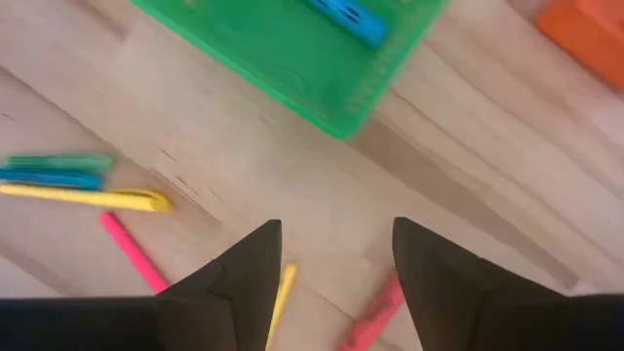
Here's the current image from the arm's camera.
[request] Tracing a straight line with your finger from the pink marker near (382, 310) toward the yellow marker near (133, 199), do you move right or left?
A: left
B: right
[reply] A: left
[request] Reading the objects left to right like words in a sentence, does the pink marker near (382, 310) come before or after the yellow marker near (133, 199)?
A: before
B: after
[reply] B: after
